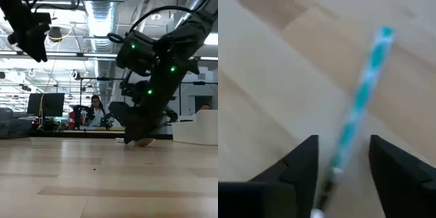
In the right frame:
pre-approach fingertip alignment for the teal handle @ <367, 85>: 0.016 meters right, 0.025 meters up
